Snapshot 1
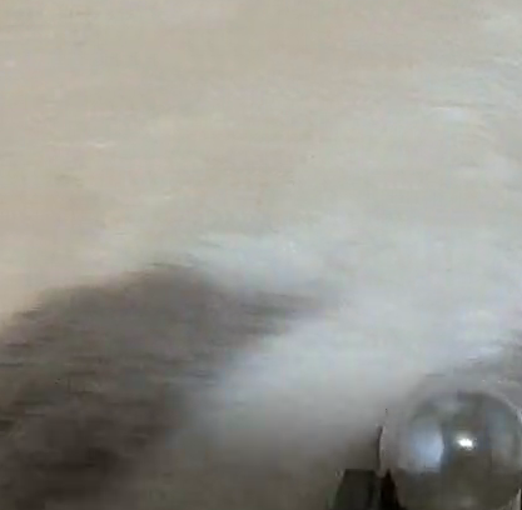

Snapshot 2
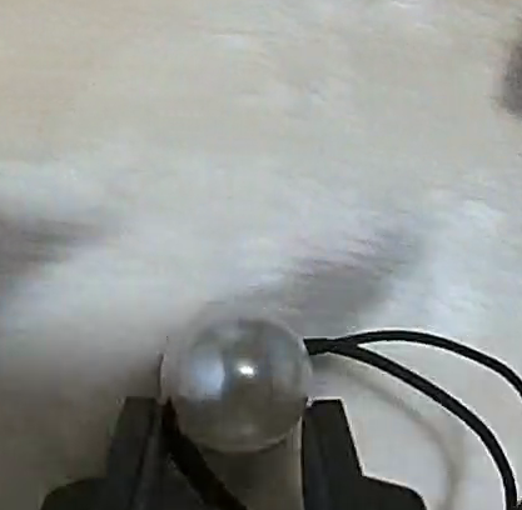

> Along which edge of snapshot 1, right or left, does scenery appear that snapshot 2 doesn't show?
Left.
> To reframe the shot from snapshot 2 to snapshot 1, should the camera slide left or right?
Left.
